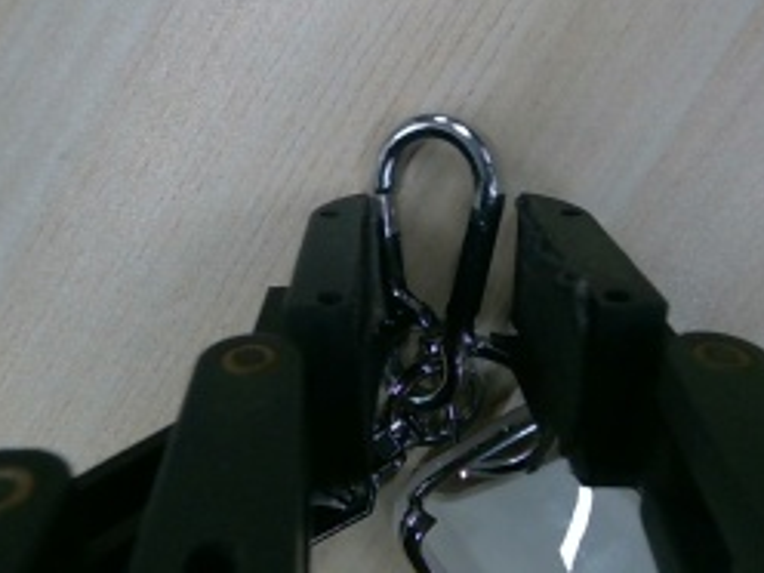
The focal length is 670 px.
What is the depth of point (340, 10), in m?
0.104
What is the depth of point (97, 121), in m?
0.106
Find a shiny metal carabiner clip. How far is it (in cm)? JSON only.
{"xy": [448, 130], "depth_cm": 10.3}
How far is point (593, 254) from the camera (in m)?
0.076
